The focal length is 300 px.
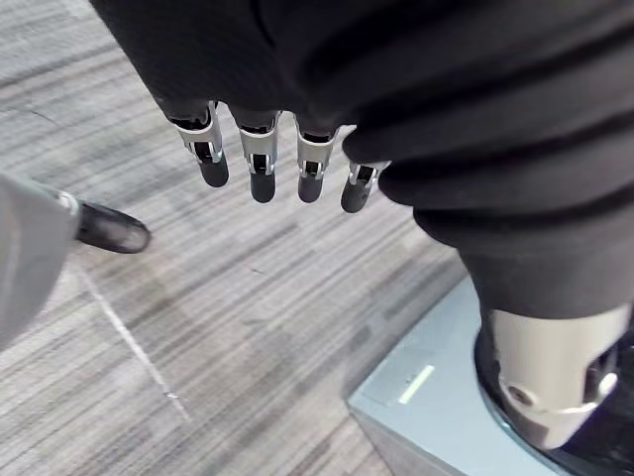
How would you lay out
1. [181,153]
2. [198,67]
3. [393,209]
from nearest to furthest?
1. [198,67]
2. [181,153]
3. [393,209]

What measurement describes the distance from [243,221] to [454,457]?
0.501 m

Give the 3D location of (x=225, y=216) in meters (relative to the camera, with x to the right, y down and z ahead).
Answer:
(-0.195, -0.060, 0.578)

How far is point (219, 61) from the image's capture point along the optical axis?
5.9 centimetres

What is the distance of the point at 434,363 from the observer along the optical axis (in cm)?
53.5

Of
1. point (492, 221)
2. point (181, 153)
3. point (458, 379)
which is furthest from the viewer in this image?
point (181, 153)

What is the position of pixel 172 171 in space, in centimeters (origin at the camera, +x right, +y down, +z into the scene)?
(-28.3, -14.1, 55.2)

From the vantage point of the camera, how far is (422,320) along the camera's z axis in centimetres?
67.2

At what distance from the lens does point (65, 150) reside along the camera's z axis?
0.489 metres

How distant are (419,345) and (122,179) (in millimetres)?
634

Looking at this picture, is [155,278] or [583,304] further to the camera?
[155,278]

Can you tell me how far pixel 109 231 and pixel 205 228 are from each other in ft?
0.484

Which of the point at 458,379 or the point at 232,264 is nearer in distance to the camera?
the point at 458,379

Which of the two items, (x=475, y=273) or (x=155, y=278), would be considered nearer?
(x=475, y=273)

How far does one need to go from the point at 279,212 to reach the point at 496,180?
0.569 m

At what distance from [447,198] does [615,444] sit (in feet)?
1.127

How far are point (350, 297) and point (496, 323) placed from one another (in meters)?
0.543

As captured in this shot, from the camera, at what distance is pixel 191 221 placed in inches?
21.80

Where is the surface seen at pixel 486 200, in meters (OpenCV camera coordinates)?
(0.042, -0.012, 0.079)

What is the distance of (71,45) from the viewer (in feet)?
1.666

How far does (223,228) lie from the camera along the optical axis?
1.884 feet

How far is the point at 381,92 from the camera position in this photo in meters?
0.061

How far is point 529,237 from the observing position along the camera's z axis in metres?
0.082
